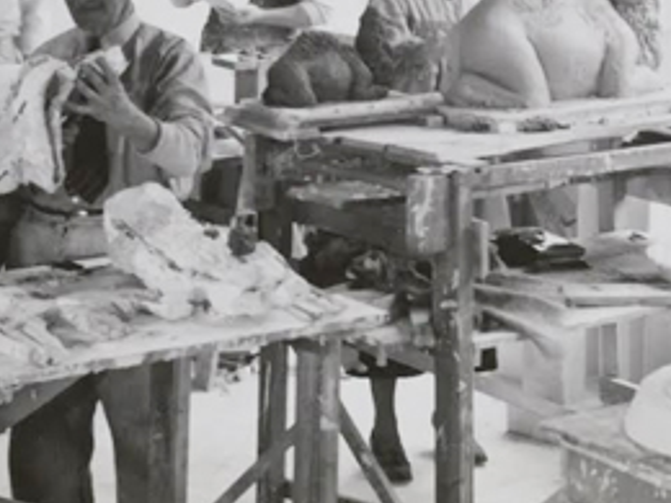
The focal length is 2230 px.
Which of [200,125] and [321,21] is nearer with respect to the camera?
[200,125]

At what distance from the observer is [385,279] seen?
7314 mm

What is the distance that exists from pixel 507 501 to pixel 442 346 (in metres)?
1.30

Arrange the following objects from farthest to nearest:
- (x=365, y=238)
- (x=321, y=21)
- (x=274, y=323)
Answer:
(x=321, y=21) > (x=365, y=238) > (x=274, y=323)

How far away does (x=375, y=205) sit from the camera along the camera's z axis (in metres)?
7.06

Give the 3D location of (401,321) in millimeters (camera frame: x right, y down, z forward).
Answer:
(208, 220, 7059)

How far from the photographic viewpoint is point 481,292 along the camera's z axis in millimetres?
7193

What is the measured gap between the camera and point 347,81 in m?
8.18

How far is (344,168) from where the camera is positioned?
24.8 feet

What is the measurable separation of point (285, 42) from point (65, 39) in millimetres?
3482

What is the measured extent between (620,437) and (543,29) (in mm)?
2831

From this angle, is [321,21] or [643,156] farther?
[321,21]

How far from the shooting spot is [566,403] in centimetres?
865

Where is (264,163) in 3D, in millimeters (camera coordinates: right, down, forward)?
(-245, -305, 7777)

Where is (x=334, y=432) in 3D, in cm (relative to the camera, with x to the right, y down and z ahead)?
(0, 50, 617)

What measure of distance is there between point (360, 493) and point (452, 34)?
5.66 ft

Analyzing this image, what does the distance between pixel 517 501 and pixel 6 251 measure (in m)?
2.26

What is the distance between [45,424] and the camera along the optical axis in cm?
656

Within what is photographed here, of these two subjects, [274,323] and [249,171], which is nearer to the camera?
[274,323]

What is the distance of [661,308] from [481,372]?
130 cm

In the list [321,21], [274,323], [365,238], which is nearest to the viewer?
[274,323]

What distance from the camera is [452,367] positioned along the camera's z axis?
6918 millimetres

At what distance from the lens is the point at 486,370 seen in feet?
27.9
